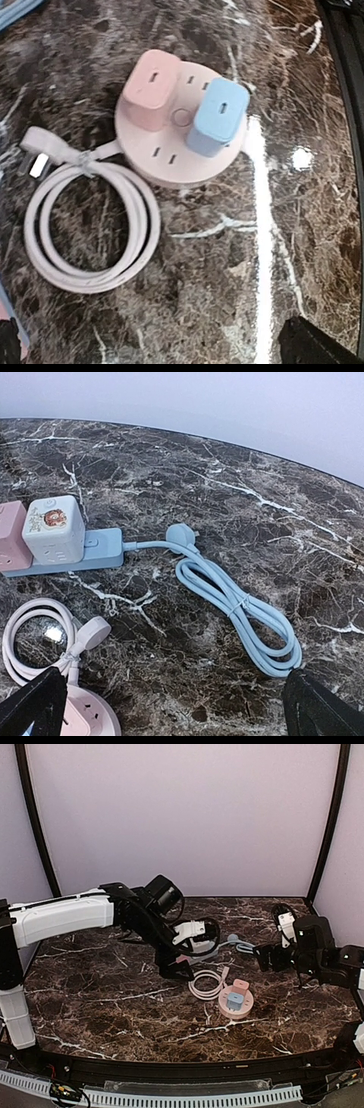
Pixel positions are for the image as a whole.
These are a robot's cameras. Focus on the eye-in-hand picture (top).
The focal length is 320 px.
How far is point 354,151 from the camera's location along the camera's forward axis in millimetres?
281

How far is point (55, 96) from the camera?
25.6 cm

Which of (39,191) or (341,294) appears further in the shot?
(341,294)

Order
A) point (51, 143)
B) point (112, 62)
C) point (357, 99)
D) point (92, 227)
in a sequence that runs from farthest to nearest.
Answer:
point (357, 99) → point (112, 62) → point (92, 227) → point (51, 143)

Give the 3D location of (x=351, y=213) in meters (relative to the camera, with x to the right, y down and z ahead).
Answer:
(0.160, 0.030, 0.269)

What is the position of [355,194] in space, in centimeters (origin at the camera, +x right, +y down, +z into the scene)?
(16.7, 1.3, 27.3)

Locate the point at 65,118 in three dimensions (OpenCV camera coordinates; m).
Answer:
(-0.099, -0.055, 0.254)

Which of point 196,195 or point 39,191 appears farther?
point 196,195

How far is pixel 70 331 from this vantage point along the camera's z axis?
0.733ft

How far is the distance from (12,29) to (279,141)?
285 mm

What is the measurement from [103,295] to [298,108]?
0.239 metres

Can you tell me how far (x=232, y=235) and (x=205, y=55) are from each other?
0.164 metres

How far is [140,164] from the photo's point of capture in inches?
8.85

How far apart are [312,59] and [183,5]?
0.144 m

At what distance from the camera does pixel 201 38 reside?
283 mm

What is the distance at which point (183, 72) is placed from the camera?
242mm

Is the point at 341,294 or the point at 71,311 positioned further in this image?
the point at 341,294

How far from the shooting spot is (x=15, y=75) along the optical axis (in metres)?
0.255

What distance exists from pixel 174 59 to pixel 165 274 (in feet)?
0.523

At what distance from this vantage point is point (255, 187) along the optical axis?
0.262 metres

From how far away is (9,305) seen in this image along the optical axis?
0.694 ft

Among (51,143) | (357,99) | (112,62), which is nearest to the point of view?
(51,143)

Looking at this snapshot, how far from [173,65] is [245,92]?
0.050m
